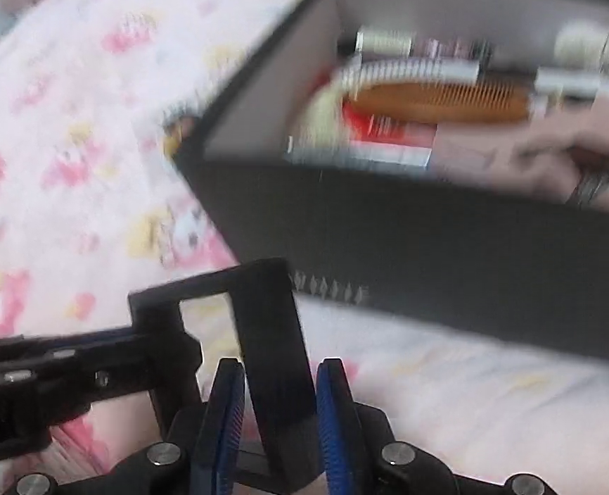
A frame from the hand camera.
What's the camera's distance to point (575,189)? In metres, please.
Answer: Somewhere near 0.181 metres.
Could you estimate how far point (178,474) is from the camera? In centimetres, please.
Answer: Roughly 7.3 centimetres.
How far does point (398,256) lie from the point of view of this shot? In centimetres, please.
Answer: Approximately 19.4 centimetres.
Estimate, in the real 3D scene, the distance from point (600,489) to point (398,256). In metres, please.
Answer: I'd say 0.143 metres.
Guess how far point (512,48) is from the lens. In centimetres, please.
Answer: Around 30.0 centimetres.
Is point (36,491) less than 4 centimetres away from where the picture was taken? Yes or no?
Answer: No
